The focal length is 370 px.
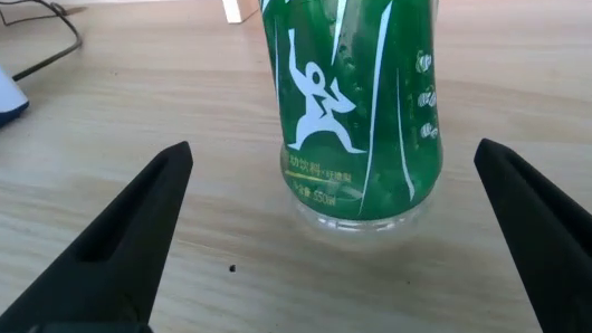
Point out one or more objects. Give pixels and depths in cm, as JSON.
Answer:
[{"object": "bottle", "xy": [359, 98], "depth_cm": 13.5}]

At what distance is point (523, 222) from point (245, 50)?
1.085 ft

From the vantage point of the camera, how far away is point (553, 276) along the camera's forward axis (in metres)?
0.080

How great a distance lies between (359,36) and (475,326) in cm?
11.4

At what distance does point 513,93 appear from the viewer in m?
0.245

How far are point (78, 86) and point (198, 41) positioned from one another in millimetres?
130

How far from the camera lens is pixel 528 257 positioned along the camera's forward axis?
0.295 ft

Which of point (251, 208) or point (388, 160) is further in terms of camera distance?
point (251, 208)

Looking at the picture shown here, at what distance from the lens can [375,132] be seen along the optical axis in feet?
0.458

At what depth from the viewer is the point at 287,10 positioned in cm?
12.9

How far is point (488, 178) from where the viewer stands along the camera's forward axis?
0.112m

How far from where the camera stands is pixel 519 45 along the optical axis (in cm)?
29.9

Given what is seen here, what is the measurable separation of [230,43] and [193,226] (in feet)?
0.858

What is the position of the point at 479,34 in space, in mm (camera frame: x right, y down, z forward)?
(169, -121, 326)

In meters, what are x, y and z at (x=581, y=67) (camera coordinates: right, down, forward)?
(0.210, -0.073, 0.257)

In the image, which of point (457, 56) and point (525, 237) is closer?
point (525, 237)

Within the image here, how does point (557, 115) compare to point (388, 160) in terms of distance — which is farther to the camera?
point (557, 115)

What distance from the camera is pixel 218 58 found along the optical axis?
36.9cm
